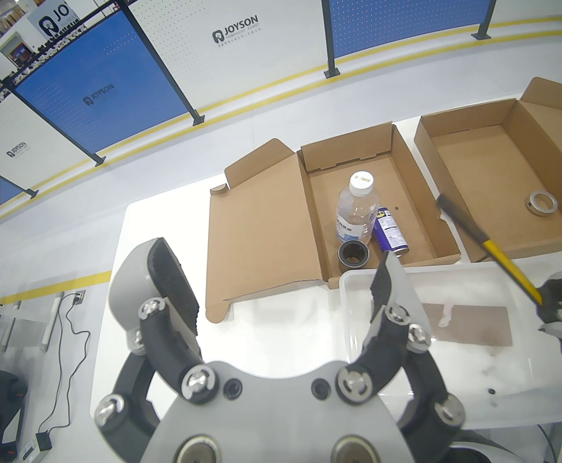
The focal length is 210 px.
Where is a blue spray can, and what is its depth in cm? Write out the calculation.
Location: (391, 230)
Endpoints: (376, 239), (398, 227)
Size in pixels = √((398 - 376)² + (239 - 227)²) = 25 px
Real size ≈ 4.3 cm
Depth = focal length · real size / size in pixels = 210 · 4.3 / 25 = 36.1 cm
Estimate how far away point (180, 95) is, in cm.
209.8
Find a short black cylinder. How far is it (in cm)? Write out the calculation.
Location: (354, 253)
Endpoints: (340, 245), (366, 262)
Size in pixels = √((366 - 340)² + (262 - 245)²) = 31 px
Real size ≈ 5.0 cm
Depth = focal length · real size / size in pixels = 210 · 5.0 / 31 = 33.9 cm
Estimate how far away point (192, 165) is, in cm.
201.9
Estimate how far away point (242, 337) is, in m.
0.42
